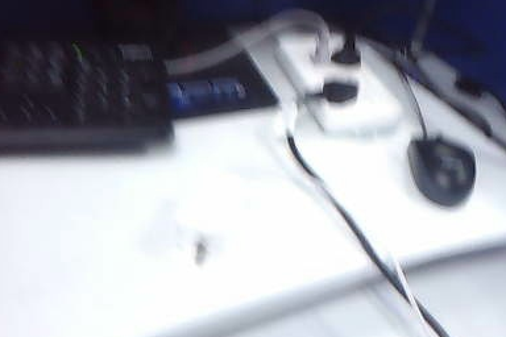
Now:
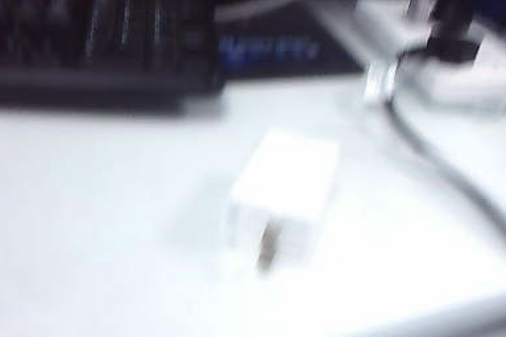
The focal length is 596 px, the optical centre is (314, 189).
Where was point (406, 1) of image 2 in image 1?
[313, 46]
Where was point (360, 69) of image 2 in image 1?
[276, 102]
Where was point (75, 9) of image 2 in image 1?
[66, 78]
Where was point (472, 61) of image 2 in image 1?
[355, 99]
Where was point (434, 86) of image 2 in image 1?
[325, 120]
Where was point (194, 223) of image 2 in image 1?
[155, 233]
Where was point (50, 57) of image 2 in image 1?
[54, 120]
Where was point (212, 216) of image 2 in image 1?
[167, 228]
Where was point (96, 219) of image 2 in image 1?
[94, 233]
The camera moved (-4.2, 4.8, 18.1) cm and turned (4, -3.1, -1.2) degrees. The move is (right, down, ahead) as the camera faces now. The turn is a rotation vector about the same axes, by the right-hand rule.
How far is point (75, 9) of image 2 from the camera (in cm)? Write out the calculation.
Match in image 1: (66, 78)
Lens distortion: small
Corrected for the turn = (66, 78) rotated by (-4, 3.1, 1.2) degrees = (107, 118)
Parallax in y = 118 - 9 = 109 px
Pixels from centre = 118 - 189 = -71 px
Depth = (focal length * move down - pixels from centre * move ahead) / parallax = (596 * 4.8 - (-71) * 18.1) / 109 = (2860.8 - (-1285.1)) / 109 = 4145.9 / 109 = 38.0 cm
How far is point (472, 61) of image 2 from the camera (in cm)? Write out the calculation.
Match in image 1: (355, 99)
Lens distortion: small
Corrected for the turn = (355, 99) rotated by (-4, 3.1, 1.2) degrees = (389, 142)
Parallax in x = 389 - 472 = -83 px
Pixels from centre = 389 - 314 = 75 px
Depth = (focal length * move right - pixels from centre * move ahead) / parallax = (596 * (-4.2) - 75 * 18.1) / (-83) = (-2503.2 - 1357.5) / (-83) = -3860.7 / (-83) = 46.5 cm
